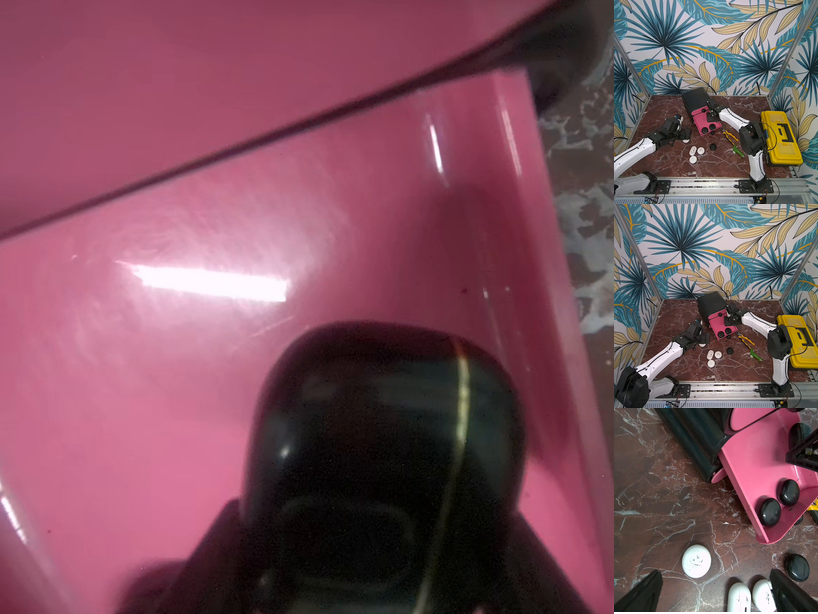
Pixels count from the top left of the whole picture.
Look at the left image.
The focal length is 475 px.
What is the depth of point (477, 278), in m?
0.114
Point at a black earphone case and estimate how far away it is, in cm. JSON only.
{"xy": [388, 455], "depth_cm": 6.8}
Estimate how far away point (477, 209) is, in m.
0.107
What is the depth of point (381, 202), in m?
0.110
